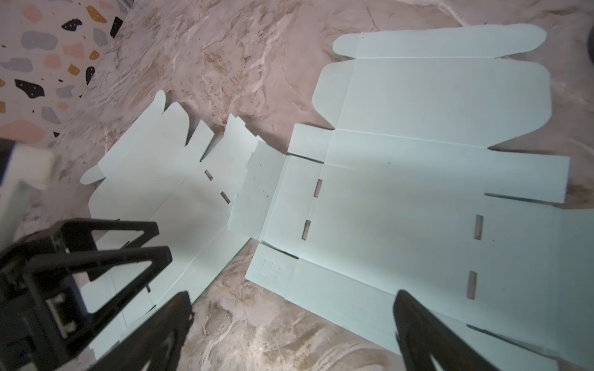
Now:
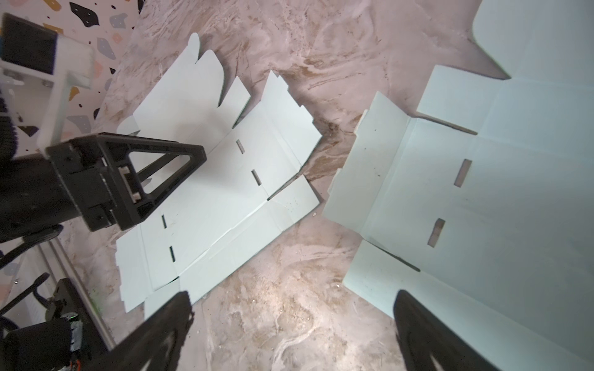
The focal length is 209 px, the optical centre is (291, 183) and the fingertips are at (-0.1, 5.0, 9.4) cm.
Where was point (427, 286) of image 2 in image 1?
[303, 268]
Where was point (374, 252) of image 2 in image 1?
[267, 251]
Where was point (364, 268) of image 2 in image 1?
[260, 263]
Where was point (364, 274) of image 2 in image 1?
[260, 268]
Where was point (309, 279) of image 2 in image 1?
[228, 284]
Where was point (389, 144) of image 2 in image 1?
[273, 173]
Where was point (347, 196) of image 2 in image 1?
[245, 213]
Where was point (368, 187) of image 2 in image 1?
[261, 205]
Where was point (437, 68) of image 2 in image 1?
[296, 125]
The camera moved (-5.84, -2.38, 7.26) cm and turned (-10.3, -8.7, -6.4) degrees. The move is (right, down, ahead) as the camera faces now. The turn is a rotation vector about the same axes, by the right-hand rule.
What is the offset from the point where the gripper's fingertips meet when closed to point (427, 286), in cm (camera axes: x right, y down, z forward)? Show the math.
Same point in image 1: (303, 268)
Lens distortion: small
Corrected for the turn = (303, 268) rotated by (10.3, 8.7, 6.4) degrees = (327, 230)
Shift in x = 327 - 427 = -100 px
Pixels from centre = 327 - 291 = 36 px
Depth = (focal length · move right - pixels from centre · move ahead) / shift = (209 · (-5.84) - 36 · 7.26) / (-100) = (-1220.56 - 261.36) / (-100) = -1481.92 / (-100) = 14.8 cm
Right of the camera ≈ 9.6 cm
Down from the camera ≈ 6.9 cm
From the fingertips = (right, down, depth) - fingertips = (9.6, 6.9, 14.8) - (-0.1, 5.0, 9.4) = (9.7, 1.9, 5.4) cm
Between the fingers? no
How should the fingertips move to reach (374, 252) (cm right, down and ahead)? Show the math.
Same point in image 1: (267, 251)
Lens distortion: small
Corrected for the turn = (267, 251) rotated by (10.3, 8.7, 6.4) degrees = (294, 210)
Shift in x = 294 - 374 = -80 px
Pixels from centre = 294 - 291 = 3 px
Depth = (focal length · move right - pixels from centre · move ahead) / shift = (209 · (-5.84) - 3 · 7.26) / (-80) = (-1220.56 - 21.78) / (-80) = -1242.34 / (-80) = 15.5 cm
Right of the camera ≈ 6.2 cm
Down from the camera ≈ 4.8 cm
From the fingertips = (right, down, depth) - fingertips = (6.2, 4.8, 15.5) - (-0.1, 5.0, 9.4) = (6.3, -0.2, 6.1) cm
Between the fingers? no
